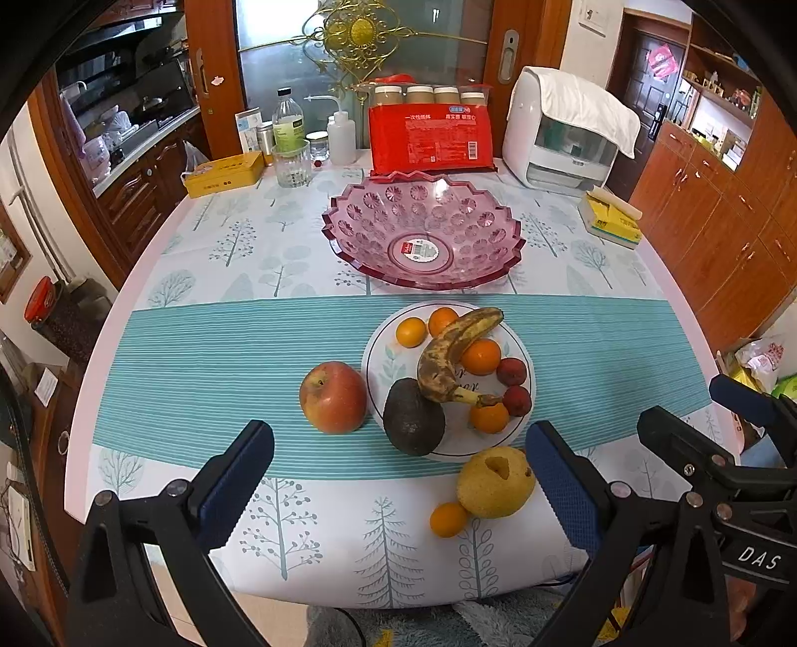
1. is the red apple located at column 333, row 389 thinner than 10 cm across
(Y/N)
Y.
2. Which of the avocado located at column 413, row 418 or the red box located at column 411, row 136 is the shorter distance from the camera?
The avocado.
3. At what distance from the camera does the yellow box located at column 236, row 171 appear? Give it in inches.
21.3 in.
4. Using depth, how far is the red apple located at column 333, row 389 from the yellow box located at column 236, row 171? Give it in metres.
0.580 m.
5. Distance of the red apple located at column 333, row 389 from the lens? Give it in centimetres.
26.4 cm.
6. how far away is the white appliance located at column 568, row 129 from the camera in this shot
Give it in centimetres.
46.1 cm.
